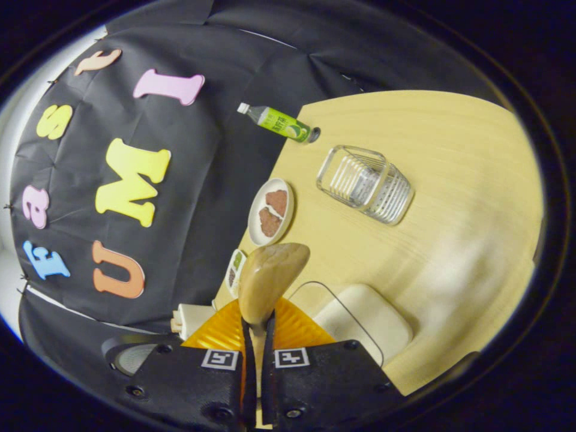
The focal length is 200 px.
For this image, determine the depth of the point at x=310, y=311.
1. 46 mm 2. 320 mm 3. 87 mm 4. 167 mm

2.

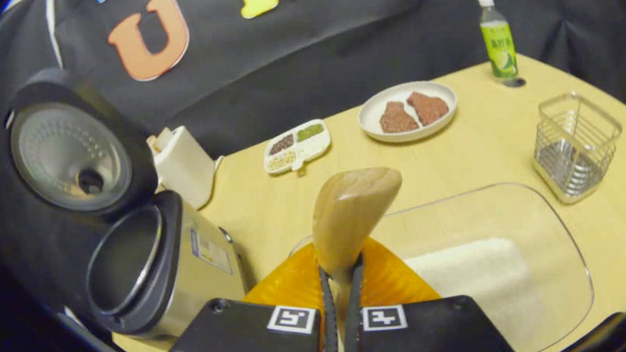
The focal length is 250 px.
For this image, determine the depth of the point at x=134, y=114.
1. 1358 mm 2. 674 mm 3. 335 mm

2.

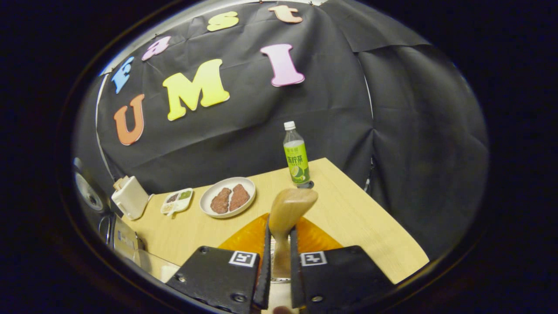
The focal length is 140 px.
For this image, determine the depth of the point at x=331, y=164.
1. 916 mm 2. 481 mm 3. 1746 mm 4. 252 mm

2.

